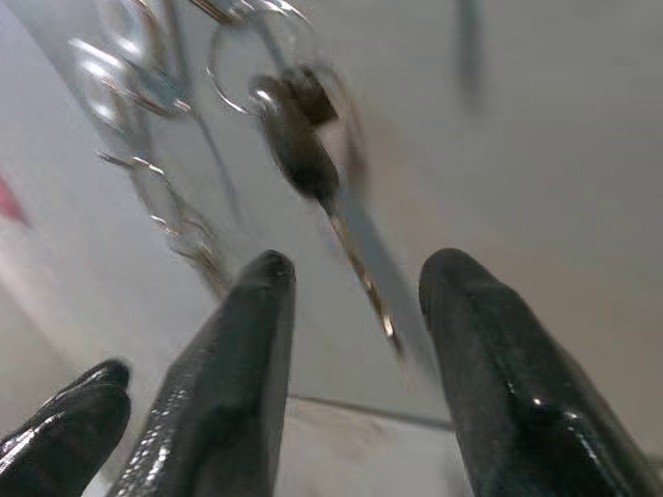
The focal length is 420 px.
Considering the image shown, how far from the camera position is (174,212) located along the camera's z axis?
240 millimetres

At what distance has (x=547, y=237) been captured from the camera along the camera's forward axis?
0.310ft

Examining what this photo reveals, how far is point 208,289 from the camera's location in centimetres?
26.4

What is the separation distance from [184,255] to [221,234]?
5.9 centimetres

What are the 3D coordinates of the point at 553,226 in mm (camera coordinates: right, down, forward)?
(49, -4, 92)

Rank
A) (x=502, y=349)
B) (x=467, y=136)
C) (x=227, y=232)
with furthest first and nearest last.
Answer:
(x=227, y=232) → (x=467, y=136) → (x=502, y=349)

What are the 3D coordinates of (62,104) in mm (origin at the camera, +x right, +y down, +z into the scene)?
(-177, -92, 274)

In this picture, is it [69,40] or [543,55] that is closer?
[543,55]

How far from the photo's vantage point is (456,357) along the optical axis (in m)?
0.08

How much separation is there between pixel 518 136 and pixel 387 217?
46 mm

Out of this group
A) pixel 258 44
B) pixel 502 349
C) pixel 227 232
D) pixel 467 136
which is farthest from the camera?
pixel 227 232

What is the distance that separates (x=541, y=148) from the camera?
0.09 meters

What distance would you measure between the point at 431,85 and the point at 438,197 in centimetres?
2.8

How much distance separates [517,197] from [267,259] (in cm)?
5.9

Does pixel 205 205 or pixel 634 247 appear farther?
pixel 205 205

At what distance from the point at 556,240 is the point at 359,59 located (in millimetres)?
64

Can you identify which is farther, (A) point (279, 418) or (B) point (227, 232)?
(B) point (227, 232)

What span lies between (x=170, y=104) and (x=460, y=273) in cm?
15.0

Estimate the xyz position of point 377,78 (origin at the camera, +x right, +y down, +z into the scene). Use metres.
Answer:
(0.011, -0.042, 0.105)

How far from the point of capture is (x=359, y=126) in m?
0.12

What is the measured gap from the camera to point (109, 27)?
17.9 cm

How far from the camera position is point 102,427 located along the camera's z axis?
0.493ft

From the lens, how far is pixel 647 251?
0.08 m
